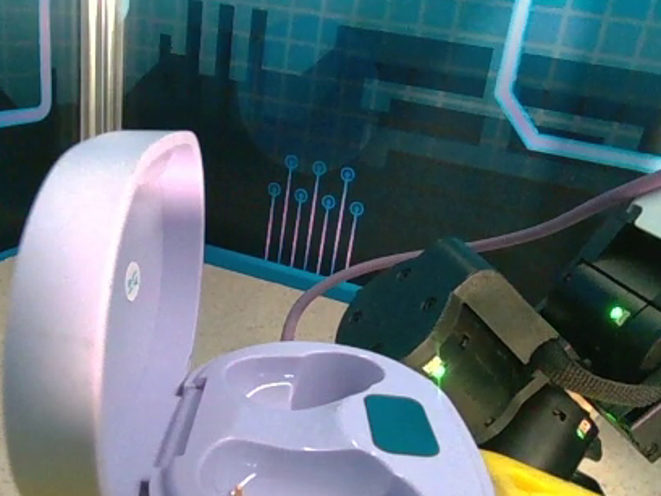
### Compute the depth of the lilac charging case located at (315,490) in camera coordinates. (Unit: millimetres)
71mm

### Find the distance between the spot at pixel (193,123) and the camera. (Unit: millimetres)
808mm

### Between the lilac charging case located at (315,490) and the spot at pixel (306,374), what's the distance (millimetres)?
25mm

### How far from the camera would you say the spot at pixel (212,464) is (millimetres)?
69mm

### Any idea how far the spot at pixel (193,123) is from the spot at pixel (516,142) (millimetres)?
399mm

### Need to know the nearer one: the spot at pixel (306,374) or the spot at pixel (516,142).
The spot at pixel (306,374)

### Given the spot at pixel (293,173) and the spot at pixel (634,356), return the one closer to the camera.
The spot at pixel (634,356)

